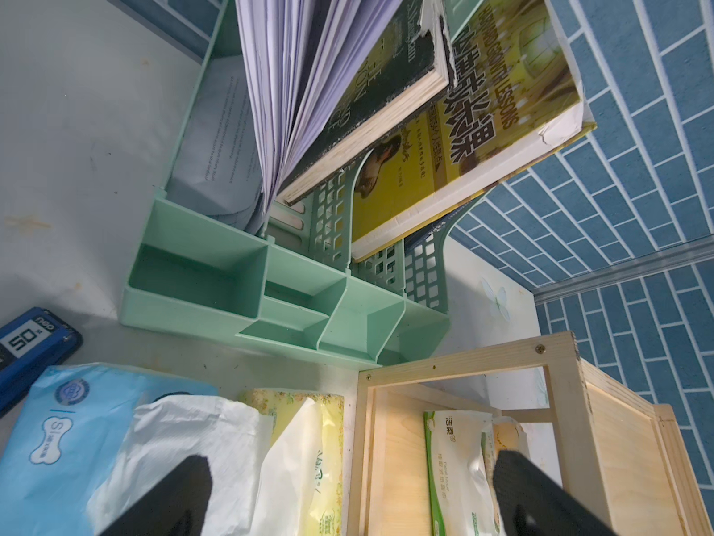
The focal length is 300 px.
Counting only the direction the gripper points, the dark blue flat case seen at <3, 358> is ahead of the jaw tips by 7.6cm.
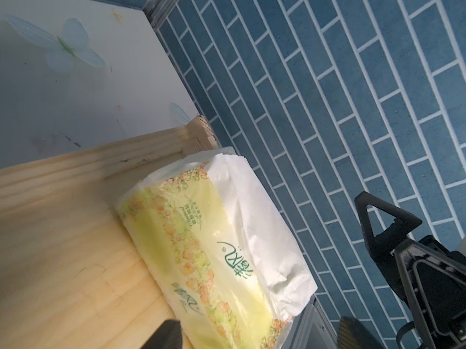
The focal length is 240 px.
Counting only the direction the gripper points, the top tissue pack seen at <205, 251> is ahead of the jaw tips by 4.2cm.
